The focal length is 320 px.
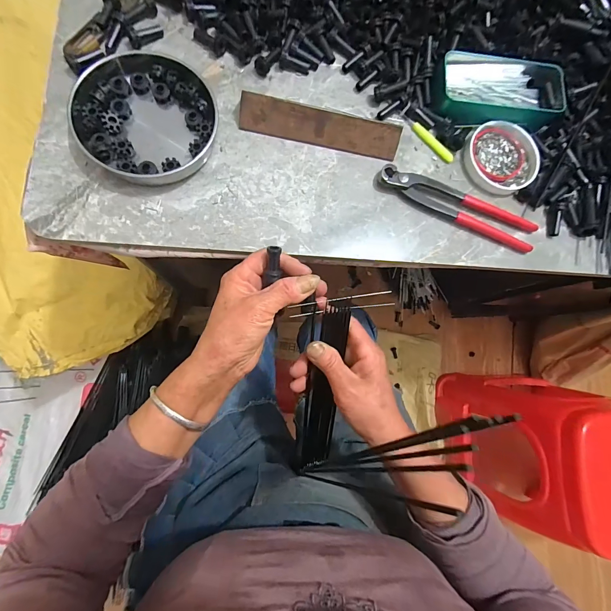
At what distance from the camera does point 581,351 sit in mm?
1027

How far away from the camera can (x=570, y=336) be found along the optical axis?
1.025 m

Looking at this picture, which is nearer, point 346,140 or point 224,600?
point 224,600

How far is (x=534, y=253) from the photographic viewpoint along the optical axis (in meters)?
0.392

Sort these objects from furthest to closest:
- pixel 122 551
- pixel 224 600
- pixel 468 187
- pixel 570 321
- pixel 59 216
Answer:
1. pixel 570 321
2. pixel 468 187
3. pixel 59 216
4. pixel 122 551
5. pixel 224 600

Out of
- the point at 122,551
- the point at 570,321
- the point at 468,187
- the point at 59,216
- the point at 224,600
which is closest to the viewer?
the point at 224,600

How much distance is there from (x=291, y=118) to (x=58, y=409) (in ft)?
3.776

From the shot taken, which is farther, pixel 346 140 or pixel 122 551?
pixel 346 140

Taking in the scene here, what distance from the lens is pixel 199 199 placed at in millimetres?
343

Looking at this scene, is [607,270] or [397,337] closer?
[607,270]

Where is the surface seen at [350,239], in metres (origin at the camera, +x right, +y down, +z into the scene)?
(0.051, -0.075, 0.358)

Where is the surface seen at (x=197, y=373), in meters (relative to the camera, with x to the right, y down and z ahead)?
(-0.088, 0.056, 0.260)

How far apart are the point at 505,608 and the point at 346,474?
0.645 ft

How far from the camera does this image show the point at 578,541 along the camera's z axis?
0.714m

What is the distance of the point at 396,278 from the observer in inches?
47.36

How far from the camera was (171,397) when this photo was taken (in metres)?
0.259

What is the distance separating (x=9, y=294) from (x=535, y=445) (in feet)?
4.160

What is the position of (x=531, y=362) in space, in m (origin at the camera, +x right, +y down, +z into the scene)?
(0.863, 0.217, 1.212)

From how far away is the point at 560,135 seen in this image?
1.328 feet

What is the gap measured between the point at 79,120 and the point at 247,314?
0.271 metres

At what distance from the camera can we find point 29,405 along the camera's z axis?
1.005 metres

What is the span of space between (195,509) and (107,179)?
1.328 ft

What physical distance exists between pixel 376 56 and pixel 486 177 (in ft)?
0.659
